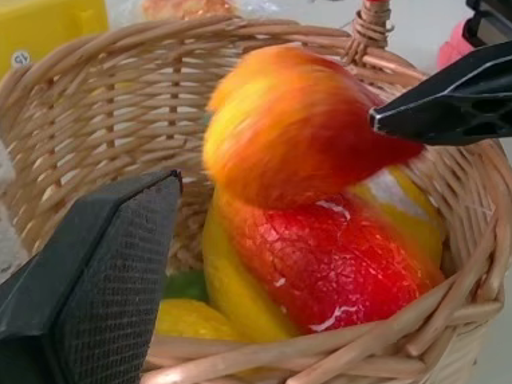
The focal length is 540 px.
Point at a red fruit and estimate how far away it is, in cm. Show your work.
Position in the image: (333, 255)
Edges: (271, 298), (369, 211)
Size in the image = sqrt((369 - 271)^2 + (298 - 211)^2) = 131 px
Real size ≈ 4.6 cm
Distance from the camera = focal length * real size / size in the image = 540 * 4.6 / 131 = 19.0 cm
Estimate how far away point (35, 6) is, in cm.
33.6
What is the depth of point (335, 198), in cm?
18.7
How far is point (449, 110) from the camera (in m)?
0.129
